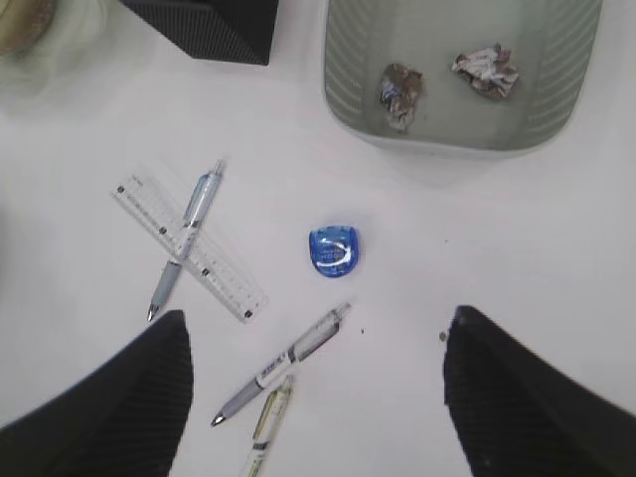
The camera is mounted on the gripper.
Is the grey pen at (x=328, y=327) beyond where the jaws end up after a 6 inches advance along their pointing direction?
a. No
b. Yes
b. Yes
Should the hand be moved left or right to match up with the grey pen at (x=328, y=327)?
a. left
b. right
b. right
